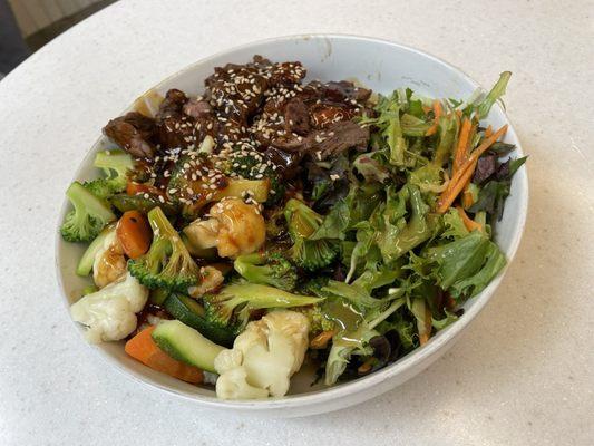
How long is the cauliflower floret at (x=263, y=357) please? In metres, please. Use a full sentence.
Physically, the cauliflower floret at (x=263, y=357) is about 0.048m in length.
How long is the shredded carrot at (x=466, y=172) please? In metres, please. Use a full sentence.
Physically, the shredded carrot at (x=466, y=172) is about 0.050m in length.
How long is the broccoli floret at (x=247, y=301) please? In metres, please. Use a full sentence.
Physically, the broccoli floret at (x=247, y=301) is about 0.051m in length.
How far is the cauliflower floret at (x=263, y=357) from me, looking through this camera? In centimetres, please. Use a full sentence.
The distance between the lens and the cauliflower floret at (x=263, y=357) is 33.4cm.
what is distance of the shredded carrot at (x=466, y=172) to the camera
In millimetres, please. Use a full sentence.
The shredded carrot at (x=466, y=172) has a depth from the camera of 368mm.
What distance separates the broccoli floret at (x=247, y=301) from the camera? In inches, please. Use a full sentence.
Measured from the camera, the broccoli floret at (x=247, y=301) is 14.1in away.
